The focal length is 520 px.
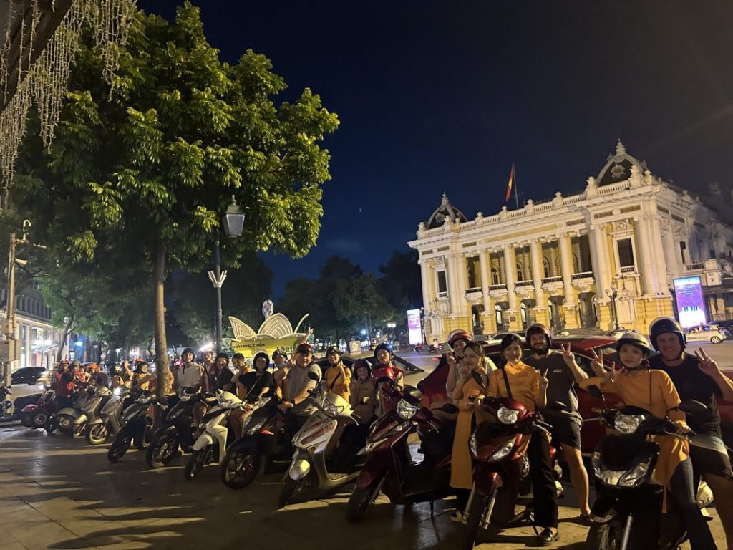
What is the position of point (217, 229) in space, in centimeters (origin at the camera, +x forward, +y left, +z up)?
(1113, 318, 97)

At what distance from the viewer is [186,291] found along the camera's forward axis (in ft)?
125

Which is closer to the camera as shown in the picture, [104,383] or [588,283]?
[104,383]

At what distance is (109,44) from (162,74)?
6289mm

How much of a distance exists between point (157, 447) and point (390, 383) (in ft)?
14.0

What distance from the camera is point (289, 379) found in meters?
7.09

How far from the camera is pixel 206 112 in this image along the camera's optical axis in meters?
9.88

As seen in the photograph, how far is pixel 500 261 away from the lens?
54.2m

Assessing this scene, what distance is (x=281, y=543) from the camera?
4.42 metres

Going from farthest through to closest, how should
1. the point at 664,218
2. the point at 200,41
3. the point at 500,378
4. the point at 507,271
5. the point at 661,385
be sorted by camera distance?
the point at 507,271 > the point at 664,218 > the point at 200,41 > the point at 500,378 > the point at 661,385

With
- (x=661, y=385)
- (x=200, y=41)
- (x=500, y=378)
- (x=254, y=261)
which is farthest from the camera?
(x=254, y=261)

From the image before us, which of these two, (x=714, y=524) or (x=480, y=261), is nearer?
(x=714, y=524)

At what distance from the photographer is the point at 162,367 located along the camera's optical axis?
11289 millimetres

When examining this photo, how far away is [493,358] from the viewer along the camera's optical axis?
6598 millimetres

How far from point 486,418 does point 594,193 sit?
4571cm

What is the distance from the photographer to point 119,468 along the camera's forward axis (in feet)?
25.8

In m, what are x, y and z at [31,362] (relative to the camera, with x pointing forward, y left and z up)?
(47.38, 30.51, -7.98)

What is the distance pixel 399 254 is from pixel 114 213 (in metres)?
58.5

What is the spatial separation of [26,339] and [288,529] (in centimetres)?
5209

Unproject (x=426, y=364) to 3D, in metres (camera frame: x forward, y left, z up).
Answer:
(26.81, -3.11, -4.59)

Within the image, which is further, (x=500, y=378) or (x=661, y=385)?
(x=500, y=378)

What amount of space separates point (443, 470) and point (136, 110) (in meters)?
8.43

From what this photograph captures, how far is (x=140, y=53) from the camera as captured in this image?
33.4 ft
